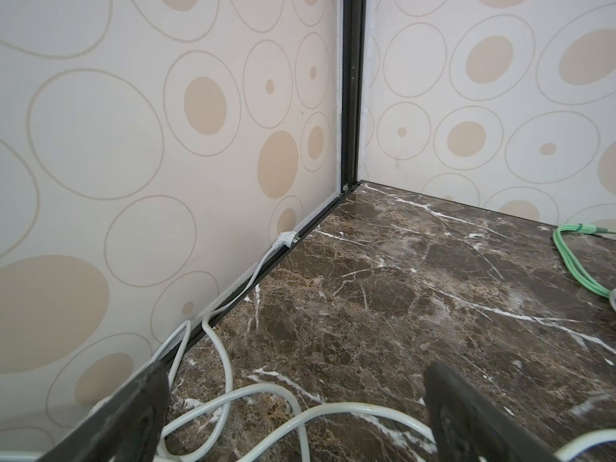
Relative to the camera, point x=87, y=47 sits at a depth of 7.7 in.
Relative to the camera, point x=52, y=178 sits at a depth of 7.9 in.
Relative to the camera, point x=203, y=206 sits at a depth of 13.1 in.
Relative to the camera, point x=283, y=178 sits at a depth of 17.8 in.
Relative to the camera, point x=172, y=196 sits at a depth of 11.5 in.
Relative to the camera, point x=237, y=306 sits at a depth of 13.1 in.
